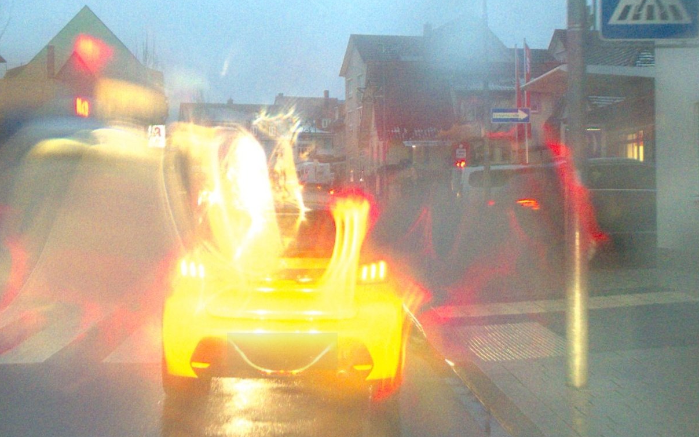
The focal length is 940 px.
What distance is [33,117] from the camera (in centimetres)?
3431

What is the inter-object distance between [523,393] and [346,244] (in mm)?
1748

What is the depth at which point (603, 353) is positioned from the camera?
7.88 m

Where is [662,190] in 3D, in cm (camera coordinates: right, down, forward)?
(464, -41, 1422)

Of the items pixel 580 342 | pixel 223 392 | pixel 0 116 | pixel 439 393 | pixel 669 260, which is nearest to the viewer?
pixel 223 392

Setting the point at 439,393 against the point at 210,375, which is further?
the point at 439,393

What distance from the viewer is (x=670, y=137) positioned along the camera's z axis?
14.1 metres

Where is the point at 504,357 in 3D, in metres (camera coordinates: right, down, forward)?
(1.33, 1.14, 8.21)

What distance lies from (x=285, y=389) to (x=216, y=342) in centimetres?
53

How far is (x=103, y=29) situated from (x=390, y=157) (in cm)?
2406

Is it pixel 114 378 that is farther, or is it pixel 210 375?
pixel 114 378

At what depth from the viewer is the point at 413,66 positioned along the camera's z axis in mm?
64699

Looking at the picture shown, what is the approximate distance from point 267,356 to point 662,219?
387 inches

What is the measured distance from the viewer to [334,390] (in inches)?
235

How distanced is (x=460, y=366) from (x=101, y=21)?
64778 mm

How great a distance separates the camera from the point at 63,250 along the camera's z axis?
76.3 feet

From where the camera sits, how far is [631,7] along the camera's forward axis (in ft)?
22.6

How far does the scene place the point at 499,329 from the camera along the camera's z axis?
31.9ft

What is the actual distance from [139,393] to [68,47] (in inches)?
2593

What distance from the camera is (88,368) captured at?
765cm

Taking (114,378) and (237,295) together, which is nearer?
(237,295)

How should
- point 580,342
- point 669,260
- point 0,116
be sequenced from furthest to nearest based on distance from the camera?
point 0,116 → point 669,260 → point 580,342

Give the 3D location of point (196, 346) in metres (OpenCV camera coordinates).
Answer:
(-0.97, 0.77, 5.91)
